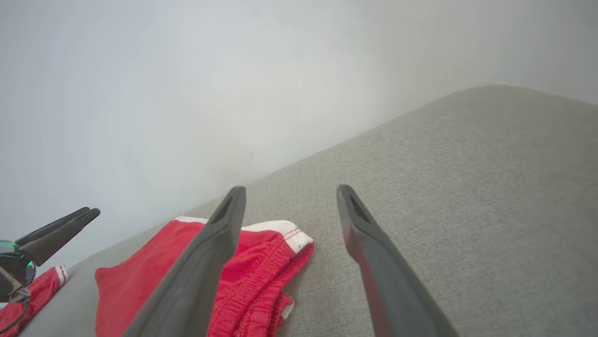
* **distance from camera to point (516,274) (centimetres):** 13.8
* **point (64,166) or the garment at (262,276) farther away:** point (64,166)
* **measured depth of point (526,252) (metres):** 0.144
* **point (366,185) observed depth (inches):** 10.3
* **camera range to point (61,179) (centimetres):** 59.0
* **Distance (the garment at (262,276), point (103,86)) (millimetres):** 570
